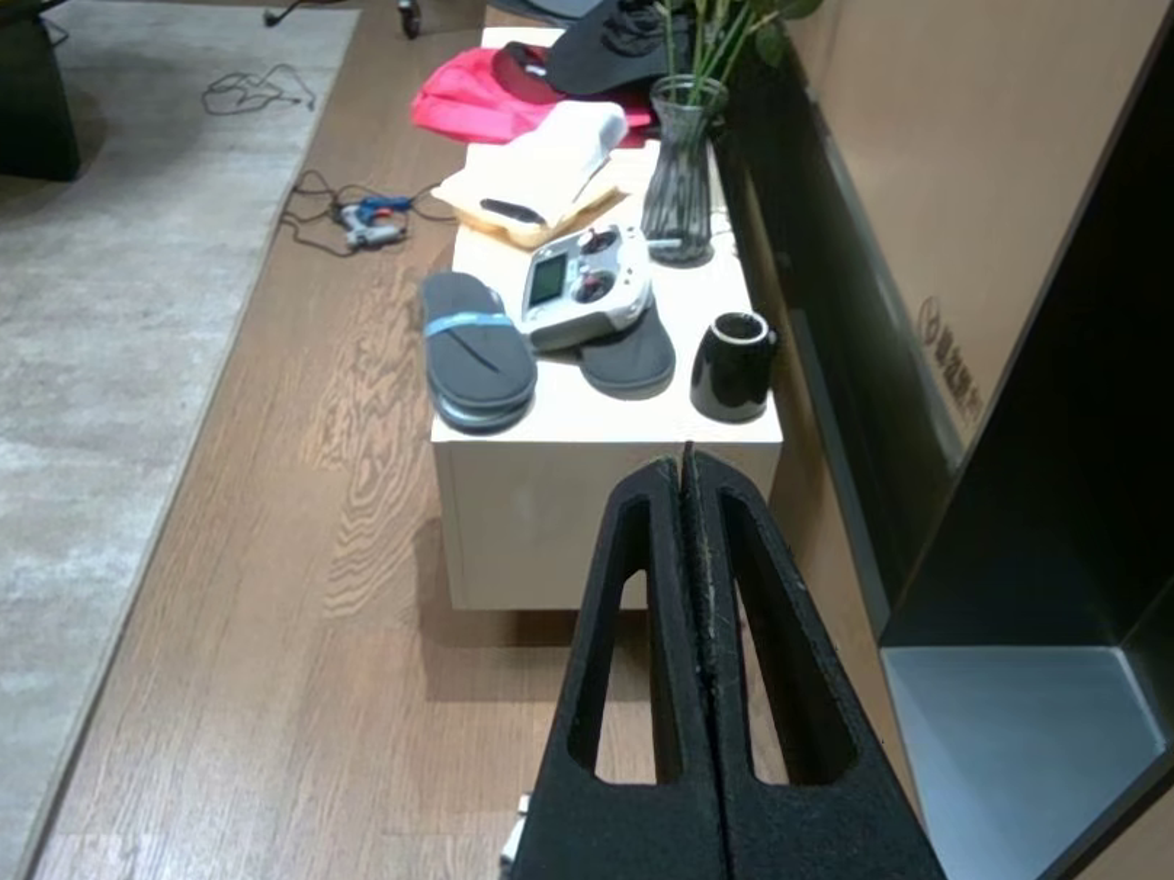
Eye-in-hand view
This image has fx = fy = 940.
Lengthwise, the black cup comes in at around 11.7 centimeters.
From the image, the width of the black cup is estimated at 8.2 centimeters.
